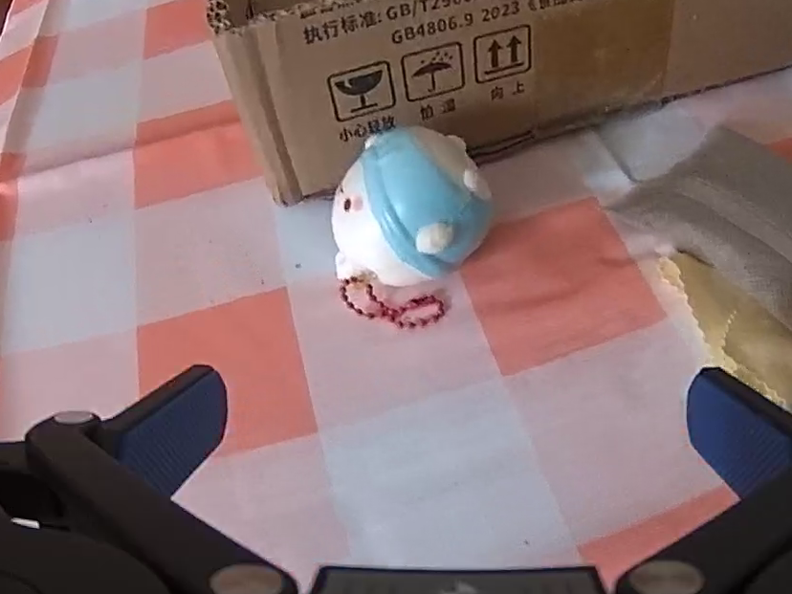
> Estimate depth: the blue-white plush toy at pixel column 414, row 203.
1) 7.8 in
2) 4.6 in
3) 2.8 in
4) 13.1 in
1)
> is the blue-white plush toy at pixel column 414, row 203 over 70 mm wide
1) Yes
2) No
2)
